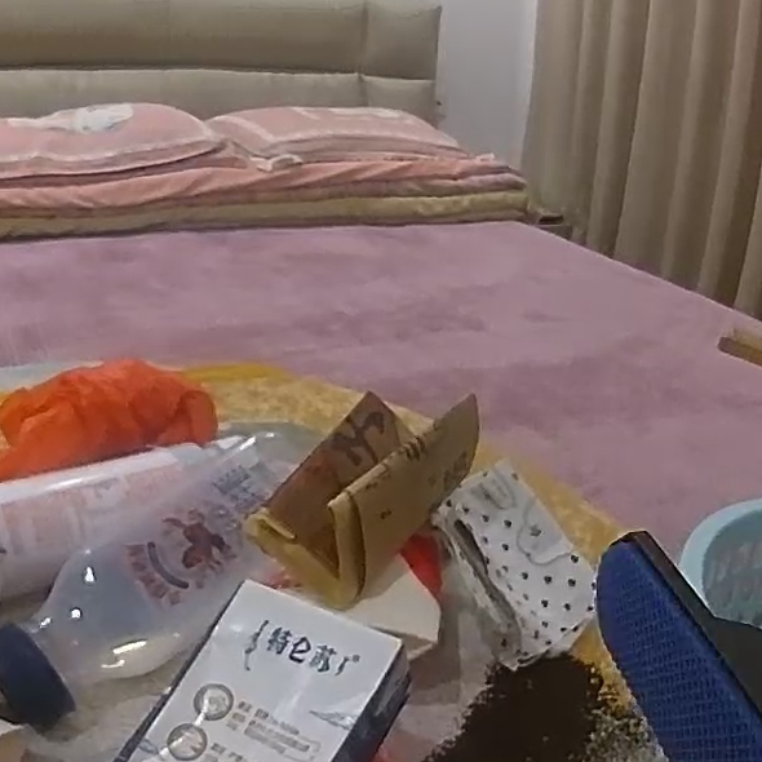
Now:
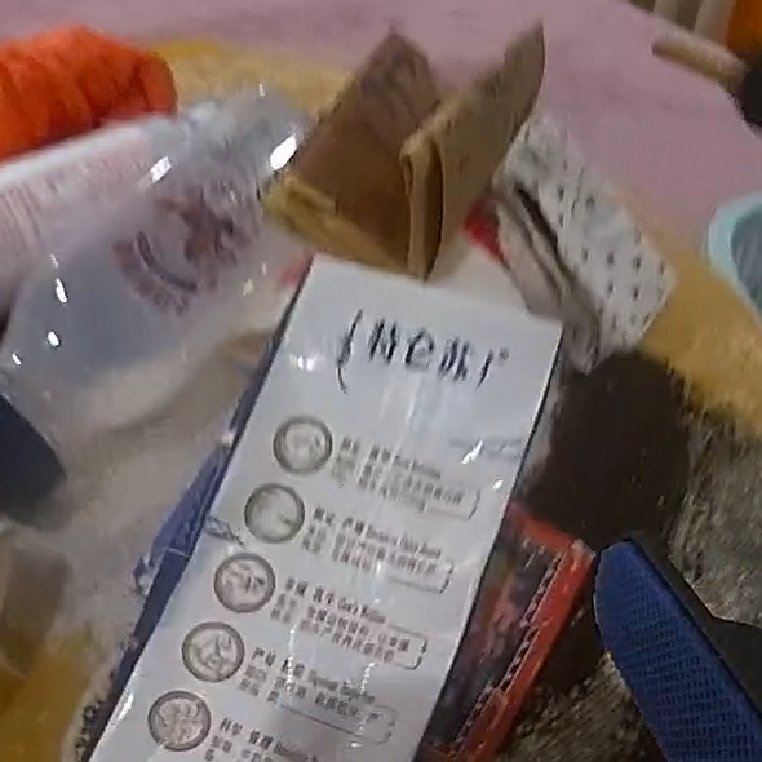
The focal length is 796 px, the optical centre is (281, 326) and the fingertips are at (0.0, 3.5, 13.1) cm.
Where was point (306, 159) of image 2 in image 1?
[278, 499]
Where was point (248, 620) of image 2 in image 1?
out of view
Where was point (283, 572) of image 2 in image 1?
out of view
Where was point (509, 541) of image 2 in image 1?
out of view
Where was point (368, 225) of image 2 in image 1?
[318, 552]
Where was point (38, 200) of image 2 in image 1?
[85, 502]
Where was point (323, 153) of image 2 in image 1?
[292, 494]
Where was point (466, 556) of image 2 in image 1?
out of view
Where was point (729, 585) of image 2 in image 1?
out of view
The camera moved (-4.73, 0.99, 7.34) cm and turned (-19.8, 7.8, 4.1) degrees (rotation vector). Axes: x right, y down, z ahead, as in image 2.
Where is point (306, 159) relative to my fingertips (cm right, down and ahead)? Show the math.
Match in image 1: (278, 499)
Lens distortion: small
With the camera's turn undone = (278, 499) rotated by (19.8, -7.8, -4.1) degrees = (171, 224)
Disparity in x = 171 - 306 = -135 px
Pixels from centre = 171 - 281 = -110 px
Depth = (focal length · move right - pixels from centre · move ahead) / disparity = (796 · (-4.73) - (-110) · 7.34) / (-135) = (-3765.08 - (-807.4)) / (-135) = -2957.68 / (-135) = 21.9 cm
Right of the camera = (x - centre x) · depth / focal length = (306 - 281) · 21.9 / 796 = 0.7 cm
Down from the camera = (y - centre y) · depth / focal length = (159 - 326) · 21.9 / 796 = -4.6 cm
From the fingertips = (right, down, depth) - fingertips = (0.7, -4.6, 21.9) - (0.0, 3.5, 13.1) = (0.7, -8.1, 8.8) cm
Between the fingers? no
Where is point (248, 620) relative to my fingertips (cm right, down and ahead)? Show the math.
Match in image 1: out of view, so can't triangulate
Depth ≈ 13.3 cm
Right of the camera ≈ -0.6 cm
Down from the camera ≈ 5.2 cm
From the fingertips = (right, down, depth) - fingertips = (-0.6, 5.2, 13.3) - (0.0, 3.5, 13.1) = (-0.6, 1.7, 0.2) cm
Between the fingers? maybe
